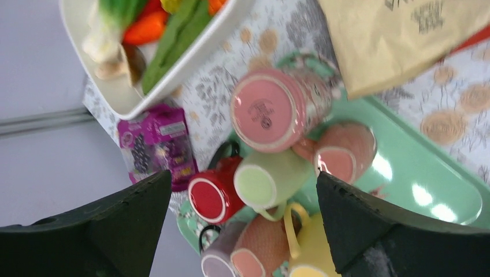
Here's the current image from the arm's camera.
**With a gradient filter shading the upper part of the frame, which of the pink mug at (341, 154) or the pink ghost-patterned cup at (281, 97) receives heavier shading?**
the pink ghost-patterned cup

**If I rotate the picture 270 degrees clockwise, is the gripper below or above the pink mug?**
below

